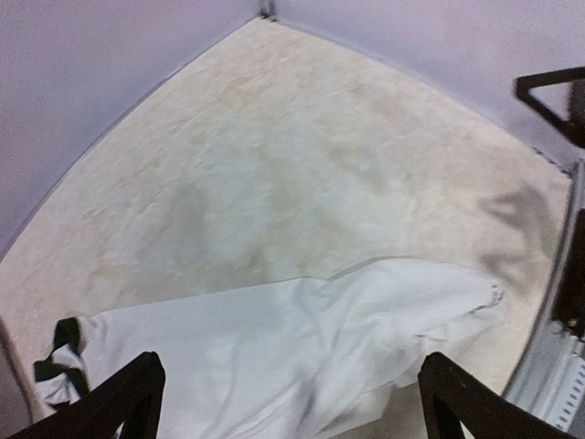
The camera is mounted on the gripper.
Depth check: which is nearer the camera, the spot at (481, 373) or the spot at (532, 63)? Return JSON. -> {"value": "spot at (481, 373)"}
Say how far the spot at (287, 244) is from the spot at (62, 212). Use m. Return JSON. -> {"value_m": 0.371}
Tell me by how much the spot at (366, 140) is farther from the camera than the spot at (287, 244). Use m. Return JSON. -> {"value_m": 0.056}
